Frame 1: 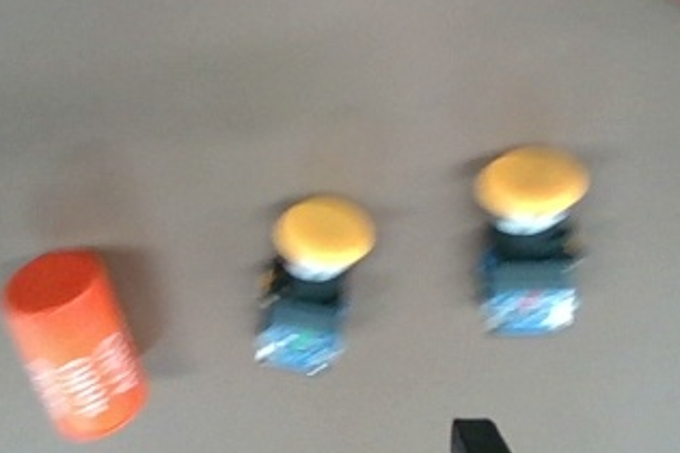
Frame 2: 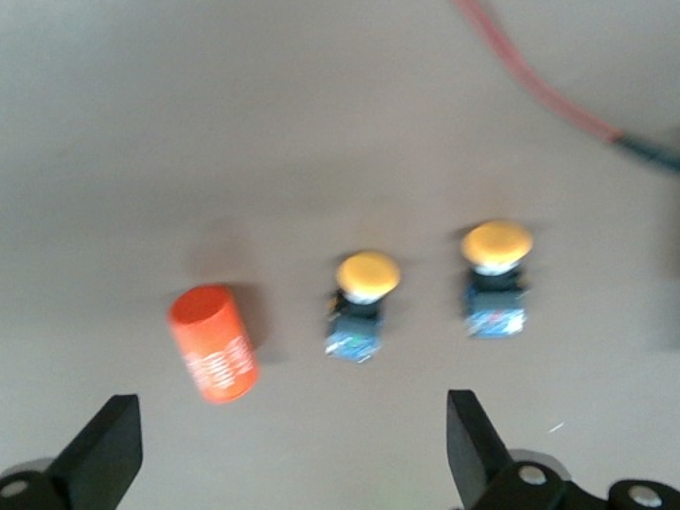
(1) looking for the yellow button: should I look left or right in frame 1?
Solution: Right
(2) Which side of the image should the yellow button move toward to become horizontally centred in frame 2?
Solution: Left
